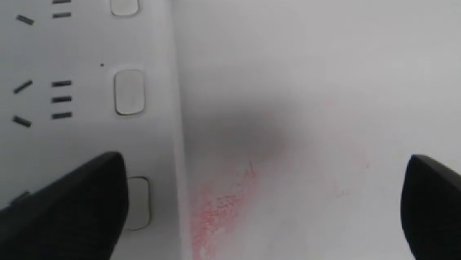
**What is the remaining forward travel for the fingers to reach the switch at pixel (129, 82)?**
Approx. 50 mm.

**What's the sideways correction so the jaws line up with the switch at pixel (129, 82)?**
That's 53 mm to the left.

